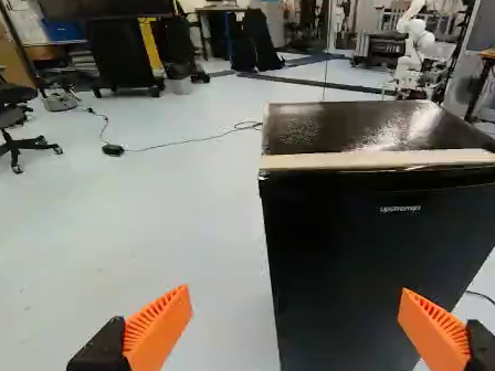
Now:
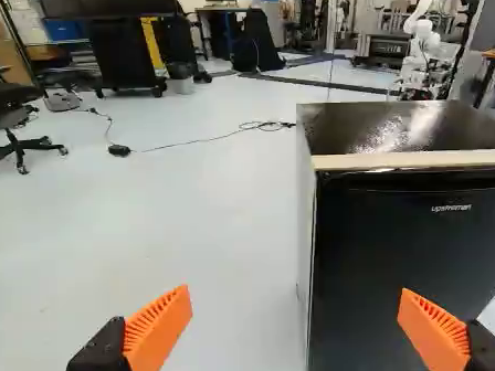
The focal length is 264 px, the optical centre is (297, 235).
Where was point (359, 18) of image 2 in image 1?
[360, 17]
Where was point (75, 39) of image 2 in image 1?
[74, 39]
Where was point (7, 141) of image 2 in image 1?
[2, 141]
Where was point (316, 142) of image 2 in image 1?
[272, 142]
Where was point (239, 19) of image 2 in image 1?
[238, 19]
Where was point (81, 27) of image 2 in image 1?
[80, 27]
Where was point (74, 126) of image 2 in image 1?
[71, 125]
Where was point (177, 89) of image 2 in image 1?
[175, 89]
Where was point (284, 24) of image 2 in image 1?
[284, 24]
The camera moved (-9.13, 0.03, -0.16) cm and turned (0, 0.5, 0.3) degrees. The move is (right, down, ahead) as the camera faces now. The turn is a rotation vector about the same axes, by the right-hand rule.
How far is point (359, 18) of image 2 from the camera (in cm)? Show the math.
Same point in image 1: (360, 17)
Lens distortion: small
With the camera's turn undone = (360, 17) rotated by (0, -0.5, -0.3) degrees = (356, 17)
Shift in x = 356 - 359 = -3 px, too small to triangulate
Depth ≈ 688.3 cm
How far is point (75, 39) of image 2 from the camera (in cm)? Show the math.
Same point in image 1: (74, 39)
Lens distortion: too large to triangulate
Depth ≈ 399.4 cm
